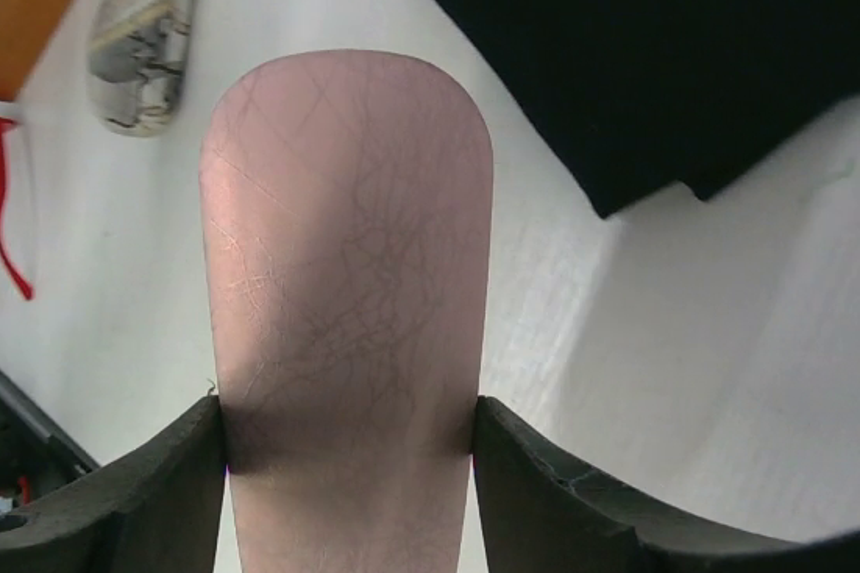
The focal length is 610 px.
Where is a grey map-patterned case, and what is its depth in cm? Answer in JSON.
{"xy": [136, 60], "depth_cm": 33.6}
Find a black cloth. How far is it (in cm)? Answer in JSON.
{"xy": [657, 72], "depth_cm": 18.9}
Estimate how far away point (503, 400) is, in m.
0.25
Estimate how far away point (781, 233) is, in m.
0.19
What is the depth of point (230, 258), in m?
0.12
